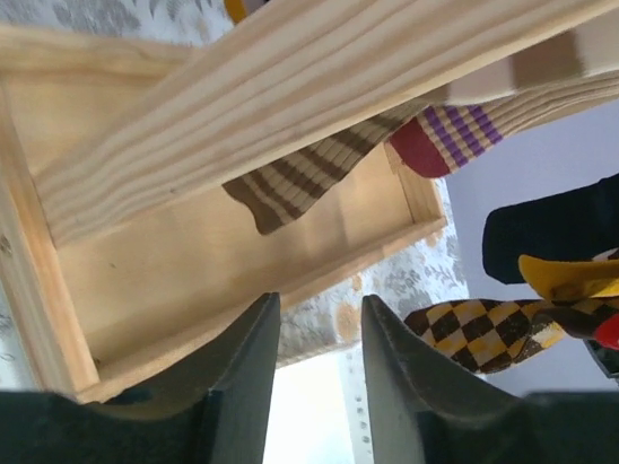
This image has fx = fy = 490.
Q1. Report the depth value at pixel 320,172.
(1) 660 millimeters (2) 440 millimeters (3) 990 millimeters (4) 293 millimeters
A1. (4) 293 millimeters

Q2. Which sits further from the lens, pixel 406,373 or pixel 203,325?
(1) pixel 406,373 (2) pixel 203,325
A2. (2) pixel 203,325

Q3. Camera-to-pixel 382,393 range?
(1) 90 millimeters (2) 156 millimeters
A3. (1) 90 millimeters

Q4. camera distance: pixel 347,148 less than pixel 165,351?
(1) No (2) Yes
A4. (2) Yes

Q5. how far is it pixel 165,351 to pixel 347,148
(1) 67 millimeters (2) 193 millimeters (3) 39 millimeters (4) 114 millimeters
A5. (2) 193 millimeters

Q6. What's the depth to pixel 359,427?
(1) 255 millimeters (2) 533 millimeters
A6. (2) 533 millimeters

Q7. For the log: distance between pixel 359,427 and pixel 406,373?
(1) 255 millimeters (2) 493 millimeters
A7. (2) 493 millimeters

